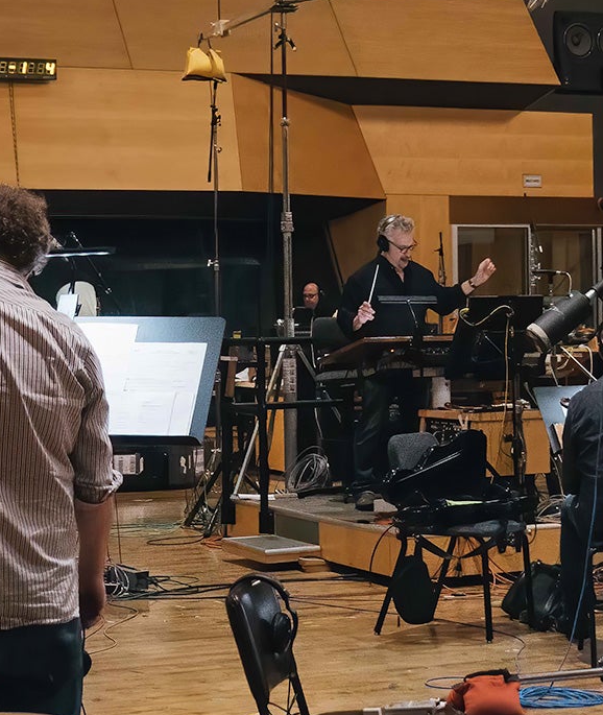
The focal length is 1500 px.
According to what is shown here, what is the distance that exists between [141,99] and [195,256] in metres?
1.53

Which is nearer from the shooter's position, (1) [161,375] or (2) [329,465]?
(1) [161,375]

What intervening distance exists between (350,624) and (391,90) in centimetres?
666

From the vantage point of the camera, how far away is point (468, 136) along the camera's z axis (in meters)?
12.7

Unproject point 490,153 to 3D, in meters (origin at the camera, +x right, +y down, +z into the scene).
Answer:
(1.62, -1.74, 12.73)

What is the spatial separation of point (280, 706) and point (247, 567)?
317 centimetres

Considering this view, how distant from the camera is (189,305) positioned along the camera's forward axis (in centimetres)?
1246

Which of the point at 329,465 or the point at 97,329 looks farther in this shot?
the point at 329,465

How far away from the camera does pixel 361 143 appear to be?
12413 mm

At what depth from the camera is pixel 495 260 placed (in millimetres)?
12962

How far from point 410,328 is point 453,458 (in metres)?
2.37

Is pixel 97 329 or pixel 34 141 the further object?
pixel 34 141

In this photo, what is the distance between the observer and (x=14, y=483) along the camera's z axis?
282 centimetres

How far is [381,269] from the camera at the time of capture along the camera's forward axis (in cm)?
860

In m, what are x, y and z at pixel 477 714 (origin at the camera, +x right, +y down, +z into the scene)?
(0.58, 1.17, 4.93)

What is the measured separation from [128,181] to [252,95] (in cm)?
133

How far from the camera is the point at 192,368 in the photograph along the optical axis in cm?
534

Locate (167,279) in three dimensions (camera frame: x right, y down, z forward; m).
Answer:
(-1.11, -0.65, 12.48)

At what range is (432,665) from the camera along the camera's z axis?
5.71 m

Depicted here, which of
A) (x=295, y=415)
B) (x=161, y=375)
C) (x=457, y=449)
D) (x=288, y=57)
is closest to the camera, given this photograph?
(x=161, y=375)

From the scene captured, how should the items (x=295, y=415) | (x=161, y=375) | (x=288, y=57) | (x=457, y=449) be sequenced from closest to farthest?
(x=161, y=375) < (x=457, y=449) < (x=295, y=415) < (x=288, y=57)

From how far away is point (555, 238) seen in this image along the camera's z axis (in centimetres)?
1338

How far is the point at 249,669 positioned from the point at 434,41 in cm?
967
